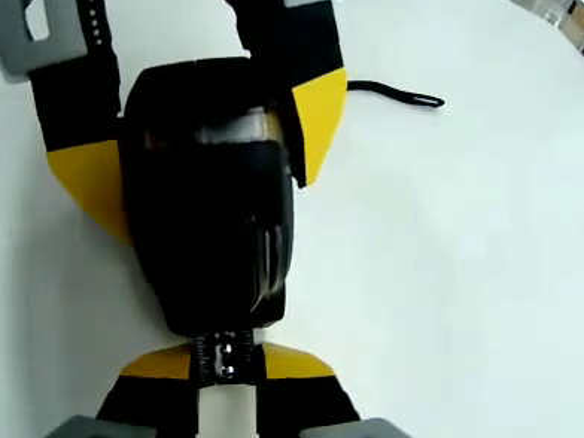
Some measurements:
Of the case at pixel 204,218 and the thin black strap at pixel 395,94, which lies nearer to the camera?
Answer: case
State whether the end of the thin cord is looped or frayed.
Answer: Looped
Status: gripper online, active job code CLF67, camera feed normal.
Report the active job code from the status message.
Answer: CLF67
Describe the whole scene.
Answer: A dark, pouch-like object sits among black and yellow gripper parts above a plain white surface. A thin black cord with a looped end sticks out to the right. Some small, blurry items are visible in the top right corner.
which is deeper point 72,273 or point 224,29
Answer: point 224,29
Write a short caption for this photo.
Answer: Black pouch-like object at a robot gripper
